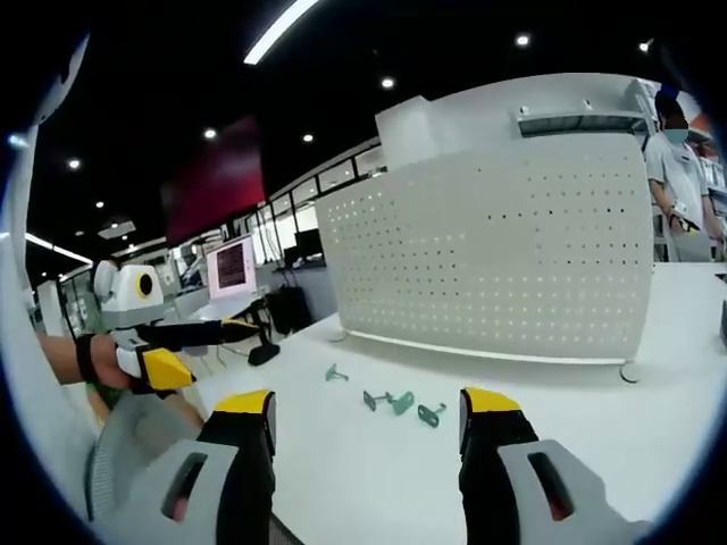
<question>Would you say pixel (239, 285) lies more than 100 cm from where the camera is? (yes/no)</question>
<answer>No.</answer>
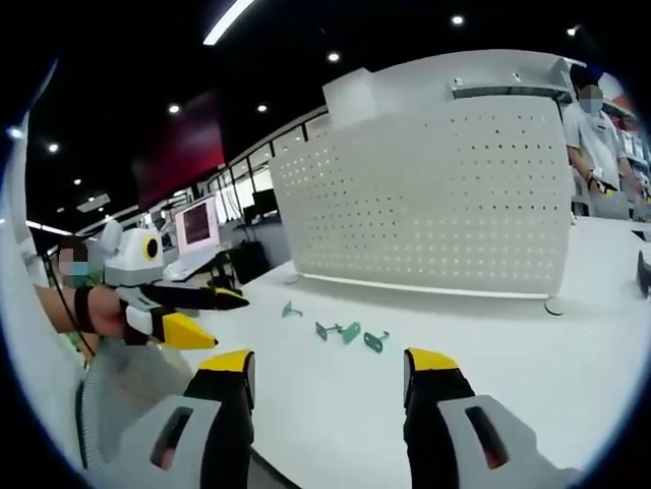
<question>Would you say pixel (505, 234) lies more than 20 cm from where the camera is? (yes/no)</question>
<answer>Yes.</answer>
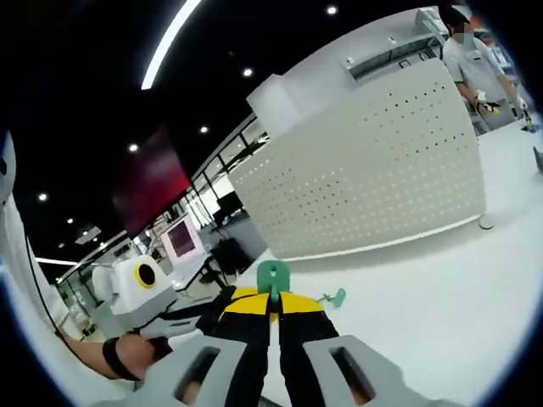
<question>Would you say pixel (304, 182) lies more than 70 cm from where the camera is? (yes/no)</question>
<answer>No.</answer>
